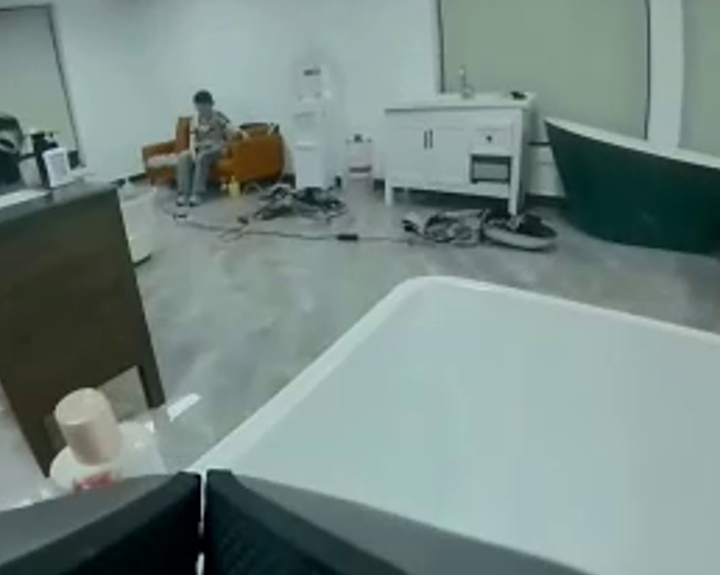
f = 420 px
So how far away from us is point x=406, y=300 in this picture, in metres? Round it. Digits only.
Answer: 0.8
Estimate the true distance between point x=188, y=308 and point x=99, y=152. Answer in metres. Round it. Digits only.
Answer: 4.0
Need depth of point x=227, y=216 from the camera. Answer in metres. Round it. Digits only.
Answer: 3.3
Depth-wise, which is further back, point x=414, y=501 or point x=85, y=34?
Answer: point x=85, y=34
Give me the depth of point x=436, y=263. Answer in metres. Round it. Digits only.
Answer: 2.4
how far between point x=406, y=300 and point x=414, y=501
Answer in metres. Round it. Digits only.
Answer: 0.4
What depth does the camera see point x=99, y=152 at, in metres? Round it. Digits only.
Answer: 4.5
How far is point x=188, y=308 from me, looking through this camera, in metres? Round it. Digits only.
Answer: 1.9
